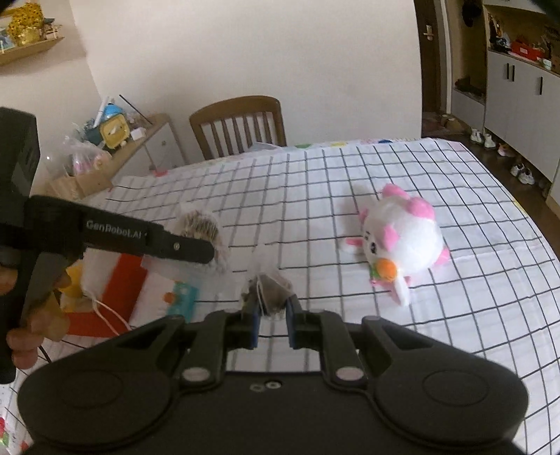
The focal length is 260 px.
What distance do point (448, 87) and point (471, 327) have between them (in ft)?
10.18

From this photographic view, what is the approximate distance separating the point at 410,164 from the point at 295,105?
85.2 centimetres

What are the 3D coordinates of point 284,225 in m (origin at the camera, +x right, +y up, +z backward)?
(0.015, 0.021, -0.394)

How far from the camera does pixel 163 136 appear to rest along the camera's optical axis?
1.08 meters

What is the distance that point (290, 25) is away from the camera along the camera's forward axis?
850 mm

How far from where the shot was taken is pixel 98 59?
2.852ft

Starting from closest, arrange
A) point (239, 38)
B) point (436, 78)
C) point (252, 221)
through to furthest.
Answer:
point (252, 221), point (239, 38), point (436, 78)

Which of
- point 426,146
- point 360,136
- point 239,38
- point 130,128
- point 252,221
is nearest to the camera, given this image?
point 252,221

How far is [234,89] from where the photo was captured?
106.9cm

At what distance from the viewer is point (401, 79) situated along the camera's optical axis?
98.3cm

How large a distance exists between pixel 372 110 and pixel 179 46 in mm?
982

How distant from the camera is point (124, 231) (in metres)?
0.13

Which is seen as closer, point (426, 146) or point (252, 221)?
point (252, 221)

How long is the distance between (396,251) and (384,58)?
116.6 cm

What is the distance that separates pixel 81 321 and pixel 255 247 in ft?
0.91

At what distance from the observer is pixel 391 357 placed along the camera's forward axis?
6.0cm

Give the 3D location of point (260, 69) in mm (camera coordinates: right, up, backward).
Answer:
(-64, 770, -1003)

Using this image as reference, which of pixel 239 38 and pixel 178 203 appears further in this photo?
pixel 239 38

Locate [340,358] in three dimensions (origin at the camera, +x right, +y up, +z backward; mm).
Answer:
(18, -32, -63)

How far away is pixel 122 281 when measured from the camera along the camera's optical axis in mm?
317

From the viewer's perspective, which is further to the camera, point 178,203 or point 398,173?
point 178,203

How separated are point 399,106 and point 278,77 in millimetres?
622

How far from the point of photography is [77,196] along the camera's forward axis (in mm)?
702
